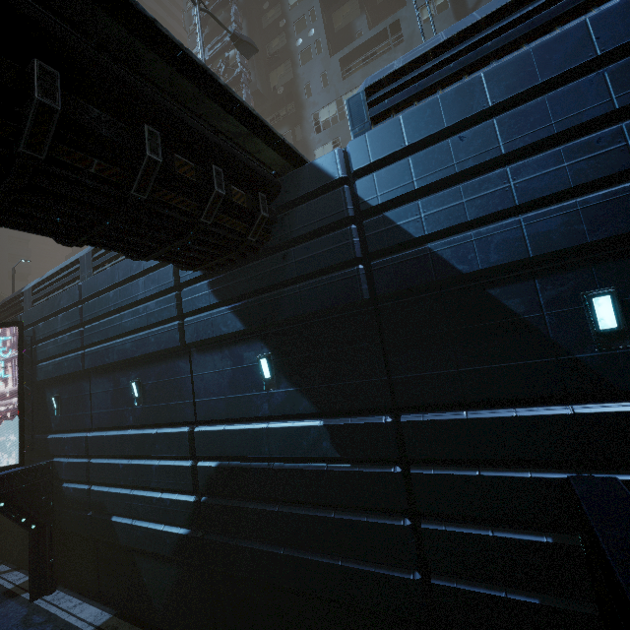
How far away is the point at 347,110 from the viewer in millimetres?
7535

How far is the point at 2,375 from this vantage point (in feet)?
51.7

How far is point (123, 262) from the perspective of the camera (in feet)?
37.1

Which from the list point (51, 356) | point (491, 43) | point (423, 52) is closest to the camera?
point (491, 43)

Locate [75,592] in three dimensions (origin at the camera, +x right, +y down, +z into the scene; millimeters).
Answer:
(-9256, 10701, 12164)

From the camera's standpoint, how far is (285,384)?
7.73 metres

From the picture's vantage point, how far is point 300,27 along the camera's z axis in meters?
26.1

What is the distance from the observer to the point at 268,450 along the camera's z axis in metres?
7.63

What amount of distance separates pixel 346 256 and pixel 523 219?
325cm

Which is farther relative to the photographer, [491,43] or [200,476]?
[200,476]

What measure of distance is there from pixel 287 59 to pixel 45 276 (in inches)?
982

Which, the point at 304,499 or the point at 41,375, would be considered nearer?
the point at 304,499

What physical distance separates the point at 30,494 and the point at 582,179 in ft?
63.4

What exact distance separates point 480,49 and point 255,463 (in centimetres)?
1022

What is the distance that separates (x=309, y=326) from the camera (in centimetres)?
748

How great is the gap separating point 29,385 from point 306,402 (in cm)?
1545

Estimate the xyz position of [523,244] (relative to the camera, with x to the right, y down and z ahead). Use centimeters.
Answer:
(346, -117, 524)

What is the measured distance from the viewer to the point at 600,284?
4875 millimetres

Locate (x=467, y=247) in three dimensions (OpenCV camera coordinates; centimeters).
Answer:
(273, -121, 566)

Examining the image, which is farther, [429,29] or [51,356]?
[429,29]

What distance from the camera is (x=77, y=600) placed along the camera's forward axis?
11602 mm

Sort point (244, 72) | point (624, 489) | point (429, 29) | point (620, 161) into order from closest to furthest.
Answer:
point (624, 489), point (620, 161), point (429, 29), point (244, 72)

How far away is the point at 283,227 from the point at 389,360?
13.3 ft
